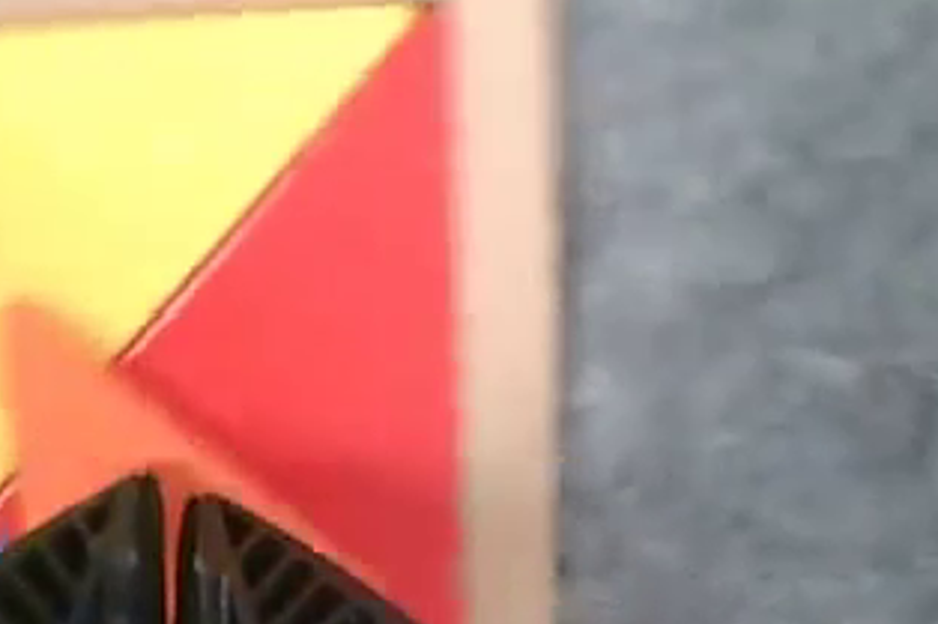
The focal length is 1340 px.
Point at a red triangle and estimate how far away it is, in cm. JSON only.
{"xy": [306, 350], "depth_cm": 13.4}
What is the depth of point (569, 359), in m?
0.15
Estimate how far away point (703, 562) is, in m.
0.15
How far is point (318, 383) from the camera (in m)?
0.14
